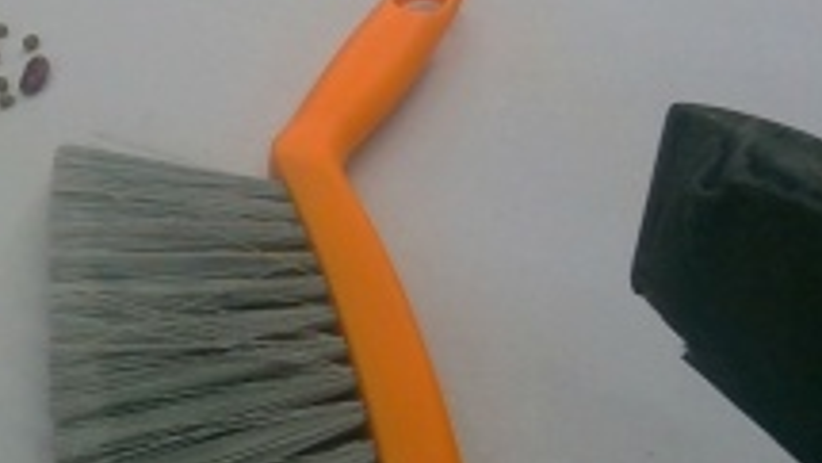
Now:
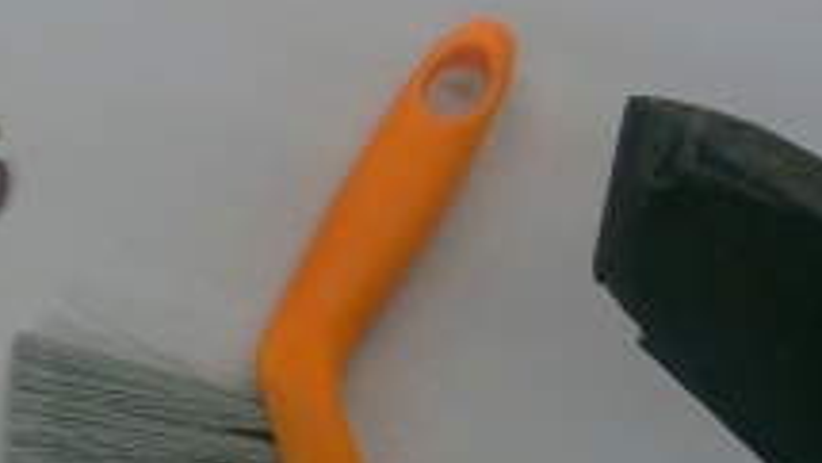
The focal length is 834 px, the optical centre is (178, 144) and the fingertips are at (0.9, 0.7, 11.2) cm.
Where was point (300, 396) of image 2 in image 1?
[314, 175]
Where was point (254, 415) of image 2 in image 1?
[274, 189]
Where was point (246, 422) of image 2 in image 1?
[268, 193]
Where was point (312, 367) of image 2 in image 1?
[323, 158]
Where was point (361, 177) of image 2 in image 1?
[353, 48]
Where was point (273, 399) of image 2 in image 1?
[290, 179]
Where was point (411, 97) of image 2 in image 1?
[388, 3]
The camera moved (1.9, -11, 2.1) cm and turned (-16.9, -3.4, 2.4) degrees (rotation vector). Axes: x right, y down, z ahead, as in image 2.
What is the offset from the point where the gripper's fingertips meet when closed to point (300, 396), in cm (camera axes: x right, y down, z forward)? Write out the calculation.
Match in image 1: (314, 175)
Lens distortion: small
With the camera's turn undone = (314, 175) rotated by (16.9, 3.4, -2.4) degrees = (367, -84)
Parallax in y = -84 - 396 = -480 px
Pixels from centre = -84 - 144 = -228 px
Depth = (focal length * move down - pixels from centre * move ahead) / parallax = (834 * (-11) - (-228) * 2.1) / (-480) = (-9174 - (-478.8)) / (-480) = -8695.2 / (-480) = 18.1 cm
Right of the camera = (x - centre x) * depth / focal length = (300 - 178) * 18.1 / 834 = 2.6 cm
Down from the camera = (y - centre y) * depth / focal length = (396 - 144) * 18.1 / 834 = 5.5 cm
Offset = (right, down, depth) - fingertips = (2.6, 5.5, 18.1) - (0.9, 0.7, 11.2) = (1.7, 4.8, 6.9) cm
Between the fingers? no
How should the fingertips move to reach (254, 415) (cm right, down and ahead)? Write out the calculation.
Match in image 1: (274, 189)
Lens distortion: small
With the camera's turn undone = (274, 189) rotated by (16.9, 3.4, -2.4) degrees = (325, -67)
Parallax in y = -67 - 415 = -482 px
Pixels from centre = -67 - 144 = -211 px
Depth = (focal length * move down - pixels from centre * move ahead) / parallax = (834 * (-11) - (-211) * 2.1) / (-482) = (-9174 - (-443.1)) / (-482) = -8730.9 / (-482) = 18.1 cm
Right of the camera = (x - centre x) * depth / focal length = (254 - 178) * 18.1 / 834 = 1.6 cm
Down from the camera = (y - centre y) * depth / focal length = (415 - 144) * 18.1 / 834 = 5.9 cm
Offset = (right, down, depth) - fingertips = (1.6, 5.9, 18.1) - (0.9, 0.7, 11.2) = (0.7, 5.2, 6.9) cm
Between the fingers? no
